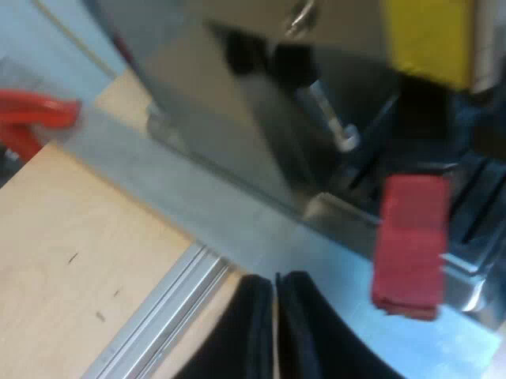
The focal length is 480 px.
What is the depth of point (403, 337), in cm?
27.9
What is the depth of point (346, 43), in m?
0.17
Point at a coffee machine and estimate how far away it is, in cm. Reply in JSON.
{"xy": [237, 118], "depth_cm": 27.5}
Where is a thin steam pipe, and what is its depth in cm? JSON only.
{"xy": [332, 118], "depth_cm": 29.4}
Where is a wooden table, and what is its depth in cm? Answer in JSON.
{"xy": [71, 260], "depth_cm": 43.6}
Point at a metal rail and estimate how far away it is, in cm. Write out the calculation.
Position in the image: (158, 308)
Opposite edges: (139, 307), (177, 338)
Size in the image = √((177 - 139)² + (338 - 307)²) = 49 px
True size ≈ 3.8 cm
Distance from the camera = focal length · true size / size in the image = 480 · 3.8 / 49 = 37.2 cm
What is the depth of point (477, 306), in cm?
27.5
